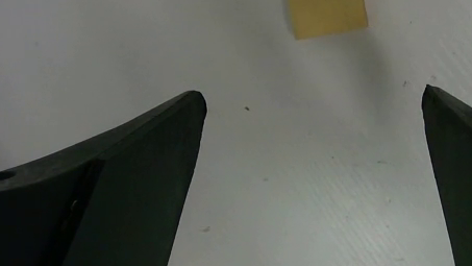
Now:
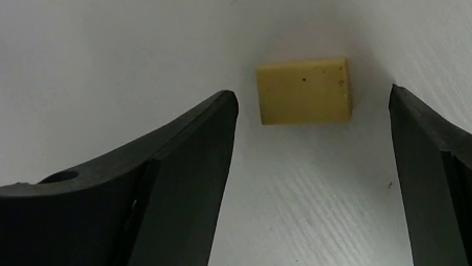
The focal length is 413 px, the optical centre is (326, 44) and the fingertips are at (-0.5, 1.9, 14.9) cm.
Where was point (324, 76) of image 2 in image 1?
out of view
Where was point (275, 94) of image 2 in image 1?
[303, 12]
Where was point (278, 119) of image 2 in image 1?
[307, 33]
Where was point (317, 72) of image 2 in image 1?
out of view
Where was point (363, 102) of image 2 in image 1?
[376, 14]
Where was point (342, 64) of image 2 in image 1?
out of view
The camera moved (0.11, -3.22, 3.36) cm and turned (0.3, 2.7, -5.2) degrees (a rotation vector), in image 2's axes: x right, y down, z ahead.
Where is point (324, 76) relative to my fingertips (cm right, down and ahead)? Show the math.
In image 1: out of view, so can't triangulate
Depth by eye ≈ 14.2 cm
Right of the camera = (x − centre x) × depth ÷ focal length = (324 − 326) × 14.2 ÷ 413 = -0.1 cm
Down from the camera = (y − centre y) × depth ÷ focal length = (76 − 44) × 14.2 ÷ 413 = 1.1 cm
Offset = (right, down, depth) − fingertips = (-0.1, 1.1, 14.2) − (-0.5, 1.9, 14.9) = (0.4, -0.8, -0.7) cm
Is that point where the fingertips would close? maybe
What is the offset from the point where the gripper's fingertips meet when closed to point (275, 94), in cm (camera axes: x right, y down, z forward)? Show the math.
In image 1: (303, 12)
Lens distortion: small
Corrected for the turn = (303, 12) rotated by (-0.3, -2.7, 5.2) degrees = (286, 11)
Disparity in y = 11 − 94 = -83 px
Pixels from centre = 11 − 44 = -33 px
Depth = (focal length × move down − pixels from centre × move ahead) ÷ disparity = (413 × (-3.22) − (-33) × 3.36) ÷ (-83) = (-1329.86 − (-110.88)) ÷ (-83) = -1218.98 ÷ (-83) = 14.7 cm
Right of the camera = (x − centre x) × depth ÷ focal length = (275 − 326) × 14.7 ÷ 413 = -1.8 cm
Down from the camera = (y − centre y) × depth ÷ focal length = (94 − 44) × 14.7 ÷ 413 = 1.8 cm
Offset = (right, down, depth) − fingertips = (-1.8, 1.8, 14.7) − (-0.5, 1.9, 14.9) = (-1.3, -0.1, -0.2) cm
Is that point where the fingertips would close? yes
